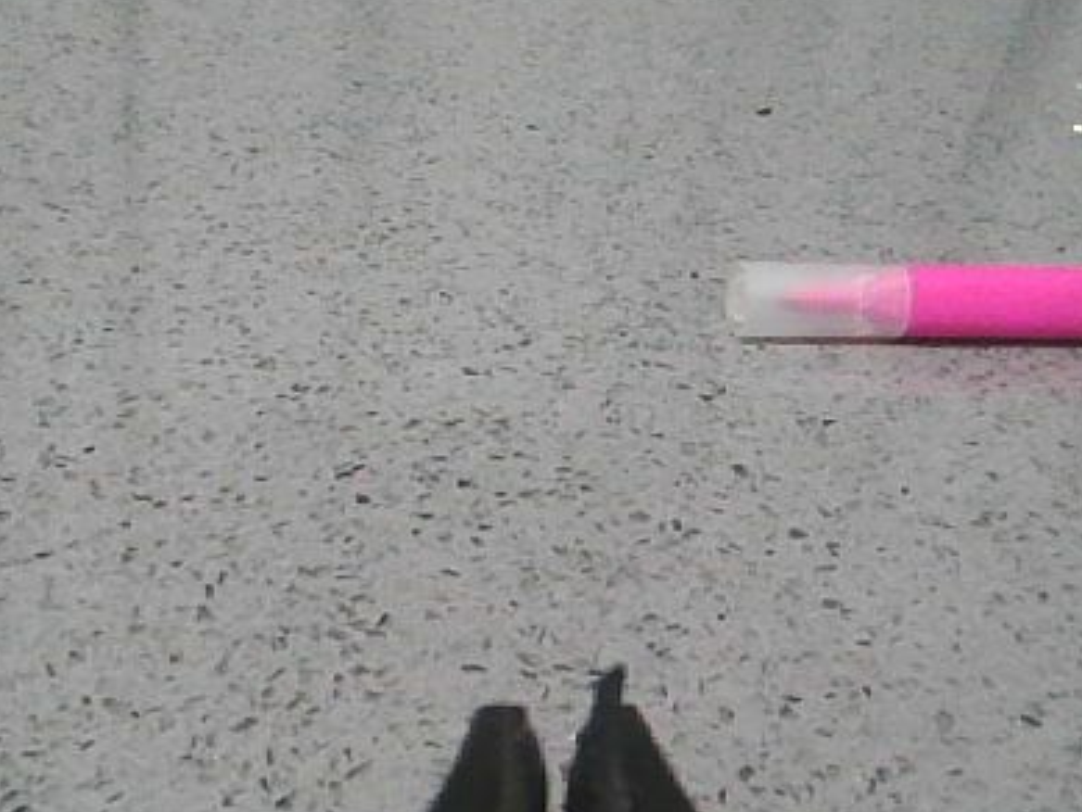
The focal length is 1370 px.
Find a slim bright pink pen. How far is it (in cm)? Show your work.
Position in the image: (780, 301)
Edges: (1023, 338), (1024, 266)
Span in pixels = √((1024 - 1023)² + (338 - 266)²) = 72 px
Actual span ≈ 1.5 cm
Depth = focal length × actual span / span in pixels = 1370 × 1.5 / 72 = 28.5 cm
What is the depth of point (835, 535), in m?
0.231
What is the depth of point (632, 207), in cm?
32.8
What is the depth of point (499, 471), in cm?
23.3
